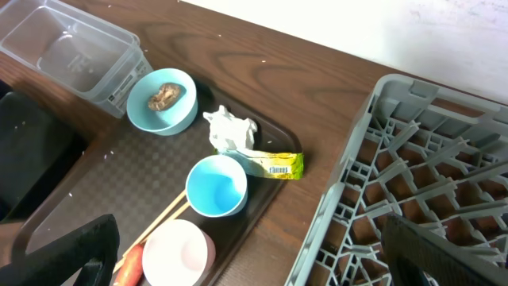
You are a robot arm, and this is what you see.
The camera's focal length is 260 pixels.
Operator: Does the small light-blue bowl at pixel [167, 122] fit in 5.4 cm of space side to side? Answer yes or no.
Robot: No
